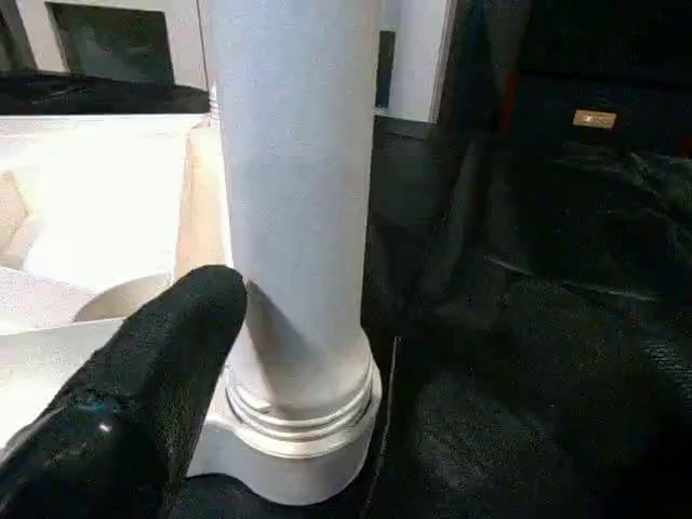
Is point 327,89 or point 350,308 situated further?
point 350,308

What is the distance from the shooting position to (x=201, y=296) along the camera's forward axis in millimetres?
88

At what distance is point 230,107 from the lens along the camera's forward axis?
0.305 feet

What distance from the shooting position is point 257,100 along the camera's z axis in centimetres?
8.8

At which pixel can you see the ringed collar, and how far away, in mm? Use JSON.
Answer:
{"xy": [304, 416], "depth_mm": 134}

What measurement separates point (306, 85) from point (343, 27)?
13 mm

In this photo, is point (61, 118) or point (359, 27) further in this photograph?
point (61, 118)

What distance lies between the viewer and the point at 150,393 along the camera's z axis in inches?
2.61

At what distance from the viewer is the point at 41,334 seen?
0.175 m

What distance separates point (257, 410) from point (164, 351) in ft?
0.223

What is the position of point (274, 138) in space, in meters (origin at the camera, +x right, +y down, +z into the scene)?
(-0.015, -0.026, 0.091)

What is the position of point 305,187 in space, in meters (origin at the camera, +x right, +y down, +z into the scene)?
(-0.008, -0.017, 0.096)

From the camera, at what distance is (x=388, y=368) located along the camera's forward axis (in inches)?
8.58

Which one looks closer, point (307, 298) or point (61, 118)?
point (307, 298)

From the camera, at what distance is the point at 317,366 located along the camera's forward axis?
0.421 ft

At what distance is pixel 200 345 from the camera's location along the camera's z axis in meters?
0.083

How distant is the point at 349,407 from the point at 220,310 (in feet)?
0.223

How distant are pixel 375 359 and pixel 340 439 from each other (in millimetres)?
83
